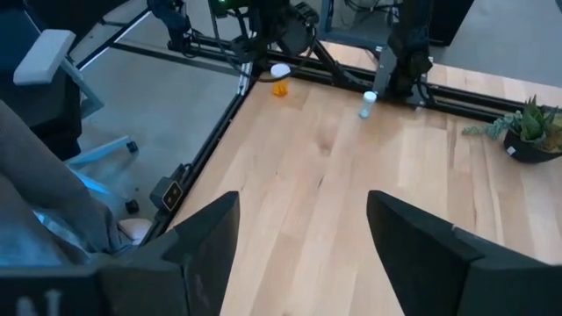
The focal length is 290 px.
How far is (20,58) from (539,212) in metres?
1.66

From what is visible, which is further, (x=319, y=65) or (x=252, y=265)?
(x=319, y=65)

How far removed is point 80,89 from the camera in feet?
3.82

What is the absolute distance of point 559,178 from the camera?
0.57 meters

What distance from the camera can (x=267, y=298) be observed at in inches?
17.30

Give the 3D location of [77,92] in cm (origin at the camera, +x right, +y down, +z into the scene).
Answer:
(-80.5, -25.2, 112.6)

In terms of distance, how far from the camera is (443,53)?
2.25 m

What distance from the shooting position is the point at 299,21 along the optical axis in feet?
1.63

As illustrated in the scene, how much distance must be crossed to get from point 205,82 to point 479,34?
7.615 feet

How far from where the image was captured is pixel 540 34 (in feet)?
7.89

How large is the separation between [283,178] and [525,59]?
8.664 feet

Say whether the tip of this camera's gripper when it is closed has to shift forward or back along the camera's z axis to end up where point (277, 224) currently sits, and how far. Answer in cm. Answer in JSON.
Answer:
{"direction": "forward", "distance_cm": 40.3}

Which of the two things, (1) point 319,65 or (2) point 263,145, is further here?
(1) point 319,65

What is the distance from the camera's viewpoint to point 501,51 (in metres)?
2.27

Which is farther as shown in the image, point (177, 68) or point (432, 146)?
point (177, 68)

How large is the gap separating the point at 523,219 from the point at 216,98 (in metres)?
1.73

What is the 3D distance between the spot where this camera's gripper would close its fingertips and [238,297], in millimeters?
393

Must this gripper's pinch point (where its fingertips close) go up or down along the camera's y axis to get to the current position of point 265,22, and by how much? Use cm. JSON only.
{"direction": "up", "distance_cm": 25.5}

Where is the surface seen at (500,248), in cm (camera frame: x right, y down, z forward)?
(5.1, 2.1, 6.4)

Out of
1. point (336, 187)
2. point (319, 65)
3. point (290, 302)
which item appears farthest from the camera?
point (319, 65)

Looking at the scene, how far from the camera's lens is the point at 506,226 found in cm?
51.0

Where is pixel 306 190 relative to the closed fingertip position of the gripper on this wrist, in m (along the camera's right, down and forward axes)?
(0.041, 0.049, 0.444)

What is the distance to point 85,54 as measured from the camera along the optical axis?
7.289ft

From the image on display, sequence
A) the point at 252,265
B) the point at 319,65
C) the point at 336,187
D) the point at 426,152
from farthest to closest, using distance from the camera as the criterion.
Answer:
the point at 319,65, the point at 426,152, the point at 336,187, the point at 252,265

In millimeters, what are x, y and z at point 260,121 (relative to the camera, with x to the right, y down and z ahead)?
(-44, -79, 662)

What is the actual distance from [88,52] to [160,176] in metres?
1.46

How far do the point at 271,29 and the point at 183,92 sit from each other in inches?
63.44
